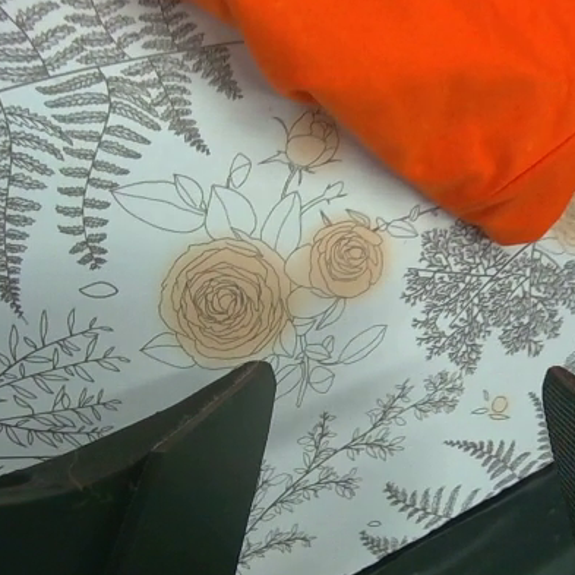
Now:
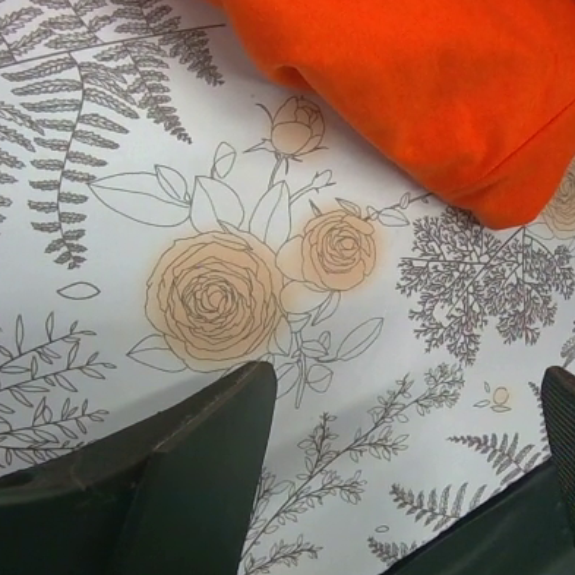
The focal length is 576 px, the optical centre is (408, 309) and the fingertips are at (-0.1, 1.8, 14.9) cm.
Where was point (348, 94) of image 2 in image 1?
[359, 115]
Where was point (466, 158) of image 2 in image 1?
[475, 177]
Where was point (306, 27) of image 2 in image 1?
[318, 51]
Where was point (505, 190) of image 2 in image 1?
[514, 208]
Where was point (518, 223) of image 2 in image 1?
[526, 239]
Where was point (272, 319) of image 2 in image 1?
[279, 322]
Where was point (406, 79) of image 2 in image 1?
[416, 101]
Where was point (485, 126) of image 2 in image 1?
[494, 147]
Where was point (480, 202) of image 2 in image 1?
[488, 219]
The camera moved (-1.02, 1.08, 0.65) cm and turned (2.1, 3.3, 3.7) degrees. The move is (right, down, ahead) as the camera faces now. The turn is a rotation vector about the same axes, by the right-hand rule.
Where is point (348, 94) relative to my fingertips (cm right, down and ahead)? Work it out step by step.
In image 1: (359, 115)
Lens distortion: small
Corrected for the turn = (359, 115) rotated by (-2.1, -3.3, -3.7) degrees = (314, 142)
Disparity in y = 142 - 94 = 48 px
Pixels from centre = 142 - 309 = -167 px
Depth = (focal length * move down - pixels from centre * move ahead) / disparity = (576 * 1.08 - (-167) * 0.65) / 48 = (622.08 - (-108.55)) / 48 = 730.63 / 48 = 15.2 cm
Right of the camera = (x - centre x) * depth / focal length = (348 - 408) * 15.2 / 576 = -1.6 cm
Down from the camera = (y - centre y) * depth / focal length = (94 - 309) * 15.2 / 576 = -5.7 cm
Offset = (right, down, depth) - fingertips = (-1.6, -5.7, 15.2) - (-0.1, 1.8, 14.9) = (-1.5, -7.5, 0.3) cm
Between the fingers? no
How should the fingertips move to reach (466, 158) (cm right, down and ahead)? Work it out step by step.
In image 1: (475, 177)
Lens distortion: small
Corrected for the turn = (475, 177) rotated by (-2.1, -3.3, -3.7) degrees = (433, 197)
Disparity in y = 197 - 158 = 39 px
Pixels from centre = 197 - 309 = -112 px
Depth = (focal length * move down - pixels from centre * move ahead) / disparity = (576 * 1.08 - (-112) * 0.65) / 39 = (622.08 - (-72.8)) / 39 = 694.88 / 39 = 17.8 cm
Right of the camera = (x - centre x) * depth / focal length = (466 - 408) * 17.8 / 576 = 1.8 cm
Down from the camera = (y - centre y) * depth / focal length = (158 - 309) * 17.8 / 576 = -4.7 cm
Offset = (right, down, depth) - fingertips = (1.8, -4.7, 17.8) - (-0.1, 1.8, 14.9) = (1.9, -6.5, 2.9) cm
Between the fingers? no
